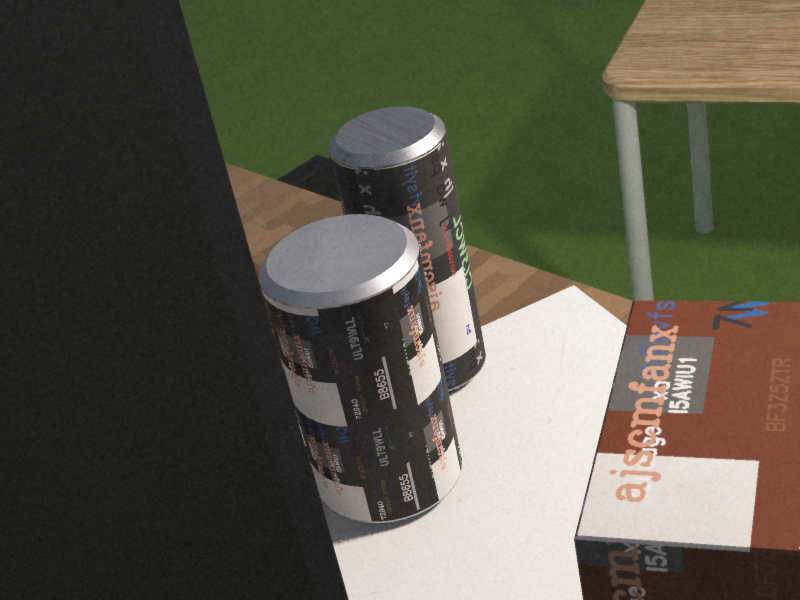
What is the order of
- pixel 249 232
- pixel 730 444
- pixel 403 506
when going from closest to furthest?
pixel 730 444, pixel 403 506, pixel 249 232

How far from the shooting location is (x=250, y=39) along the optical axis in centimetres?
325.2

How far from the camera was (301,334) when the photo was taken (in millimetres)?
531

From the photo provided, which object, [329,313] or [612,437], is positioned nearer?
[612,437]

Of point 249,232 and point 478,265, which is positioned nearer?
point 478,265

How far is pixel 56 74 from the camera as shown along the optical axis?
24.8 centimetres

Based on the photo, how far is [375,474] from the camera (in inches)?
22.24

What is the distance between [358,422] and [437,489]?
0.055m

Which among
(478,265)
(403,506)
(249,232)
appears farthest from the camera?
(249,232)

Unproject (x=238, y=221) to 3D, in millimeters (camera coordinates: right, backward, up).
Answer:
(-34, -287, 17)

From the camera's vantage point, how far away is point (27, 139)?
248 millimetres

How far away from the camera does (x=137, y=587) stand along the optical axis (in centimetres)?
30.1

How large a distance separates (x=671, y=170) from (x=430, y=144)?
185.3cm

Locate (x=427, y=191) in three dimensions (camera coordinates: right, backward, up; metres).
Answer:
(0.012, -0.592, 0.048)

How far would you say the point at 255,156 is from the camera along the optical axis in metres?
2.717

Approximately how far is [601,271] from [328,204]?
1.364 metres

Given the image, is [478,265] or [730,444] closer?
[730,444]

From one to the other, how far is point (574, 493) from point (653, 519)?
0.240 meters

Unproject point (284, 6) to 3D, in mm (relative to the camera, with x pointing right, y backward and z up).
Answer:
(-291, -3397, 739)

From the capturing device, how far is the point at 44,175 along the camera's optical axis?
253 mm

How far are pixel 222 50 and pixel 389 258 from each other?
109.75 inches

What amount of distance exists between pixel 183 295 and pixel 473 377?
38.1 centimetres

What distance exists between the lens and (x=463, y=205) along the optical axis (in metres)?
2.403
